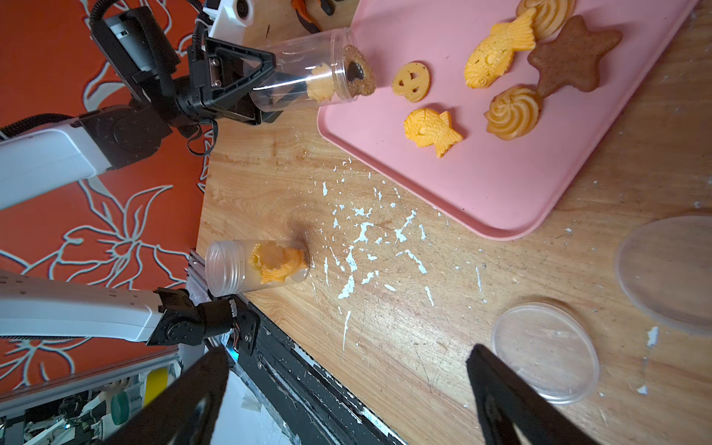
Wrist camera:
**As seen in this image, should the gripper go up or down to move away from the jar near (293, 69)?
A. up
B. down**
B. down

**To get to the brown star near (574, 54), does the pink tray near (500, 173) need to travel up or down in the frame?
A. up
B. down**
A. up

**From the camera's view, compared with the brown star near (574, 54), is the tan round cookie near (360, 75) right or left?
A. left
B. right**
A. left

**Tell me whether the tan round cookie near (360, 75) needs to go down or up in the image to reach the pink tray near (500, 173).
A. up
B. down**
B. down

